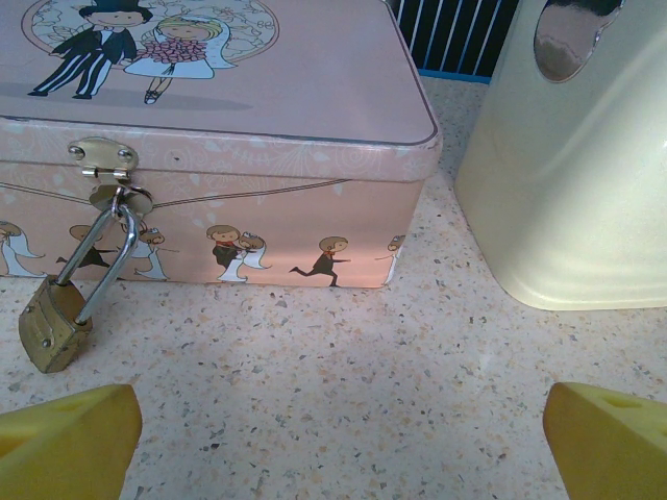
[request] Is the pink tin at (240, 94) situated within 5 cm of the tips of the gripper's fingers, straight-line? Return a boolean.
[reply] false
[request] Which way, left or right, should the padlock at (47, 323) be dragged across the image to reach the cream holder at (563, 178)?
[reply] right
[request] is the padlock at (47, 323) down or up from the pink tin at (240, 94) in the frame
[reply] down
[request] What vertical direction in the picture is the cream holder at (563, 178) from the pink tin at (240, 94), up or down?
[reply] down
